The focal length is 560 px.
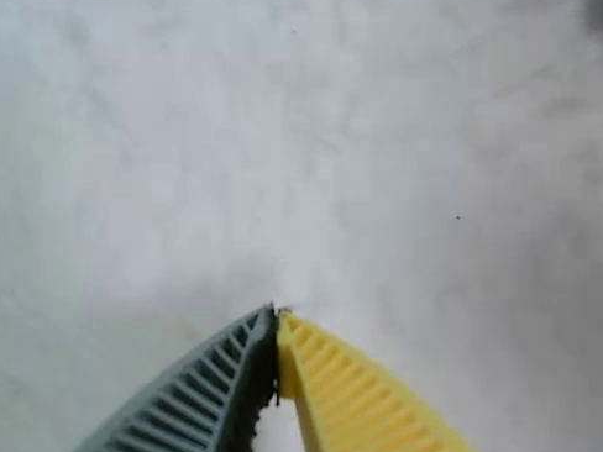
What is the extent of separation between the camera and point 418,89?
158 millimetres

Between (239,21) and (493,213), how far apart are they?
0.306ft

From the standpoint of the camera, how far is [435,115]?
0.512 ft

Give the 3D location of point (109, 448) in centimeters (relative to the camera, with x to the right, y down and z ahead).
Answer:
(-2.9, 3.4, 8.7)

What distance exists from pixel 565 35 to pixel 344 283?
0.317ft

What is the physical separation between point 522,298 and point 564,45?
0.075 metres

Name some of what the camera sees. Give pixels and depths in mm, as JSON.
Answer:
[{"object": "bench", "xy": [163, 109], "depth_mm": 163}]

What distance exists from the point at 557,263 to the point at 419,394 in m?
0.050

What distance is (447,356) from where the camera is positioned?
0.464 ft

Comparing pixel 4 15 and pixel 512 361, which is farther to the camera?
pixel 4 15

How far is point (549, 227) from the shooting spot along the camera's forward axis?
14.7cm

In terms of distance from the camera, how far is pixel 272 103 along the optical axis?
0.161m

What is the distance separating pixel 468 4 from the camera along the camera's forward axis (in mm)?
165

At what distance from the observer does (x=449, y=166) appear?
0.500 feet

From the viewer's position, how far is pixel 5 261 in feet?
0.515

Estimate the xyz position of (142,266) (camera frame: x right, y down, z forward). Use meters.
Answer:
(-0.043, 0.011, 0.153)
